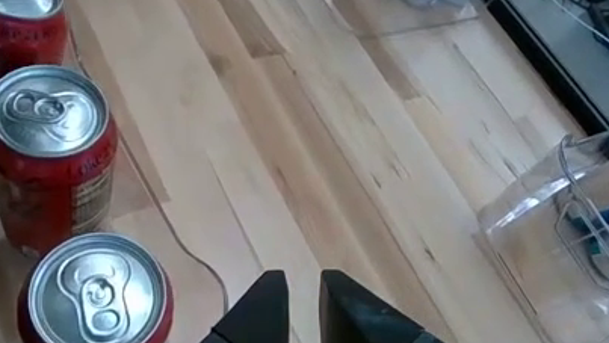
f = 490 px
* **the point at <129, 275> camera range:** 7.8 inches.
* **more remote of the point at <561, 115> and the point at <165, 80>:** The point at <561, 115>.
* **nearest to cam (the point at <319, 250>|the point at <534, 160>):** The point at <319, 250>.
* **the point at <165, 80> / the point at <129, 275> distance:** 10.1 inches.
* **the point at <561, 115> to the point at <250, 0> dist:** 15.0 inches.
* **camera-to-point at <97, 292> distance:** 7.4 inches.
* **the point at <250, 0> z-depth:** 20.2 inches.
